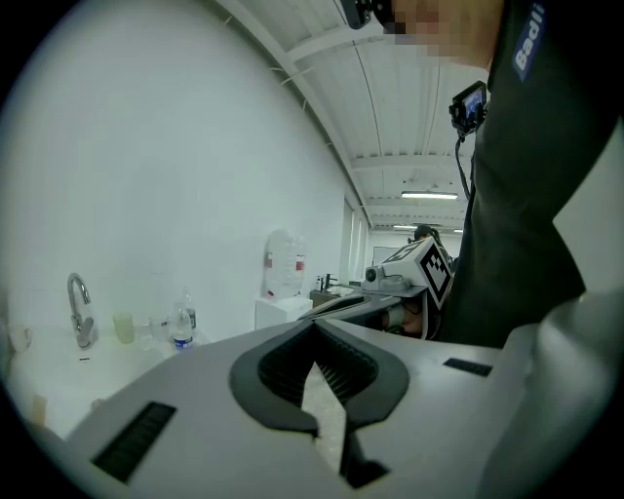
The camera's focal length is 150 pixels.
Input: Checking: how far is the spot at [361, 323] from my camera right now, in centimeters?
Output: About 11.3 cm.
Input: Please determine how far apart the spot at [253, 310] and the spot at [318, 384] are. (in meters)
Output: About 0.831 m.
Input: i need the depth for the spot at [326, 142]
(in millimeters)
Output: It's about 1816 mm away.
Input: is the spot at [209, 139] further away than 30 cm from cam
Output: yes
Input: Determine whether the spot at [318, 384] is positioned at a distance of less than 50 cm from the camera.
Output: no
